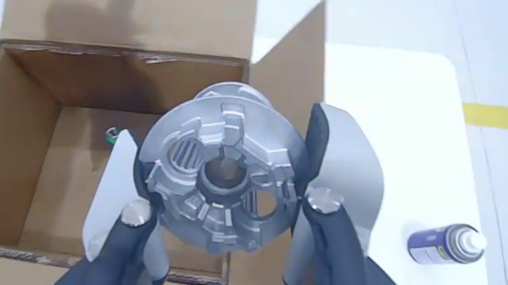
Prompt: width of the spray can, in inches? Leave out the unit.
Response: 1.7

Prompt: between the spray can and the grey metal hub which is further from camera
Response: spray can

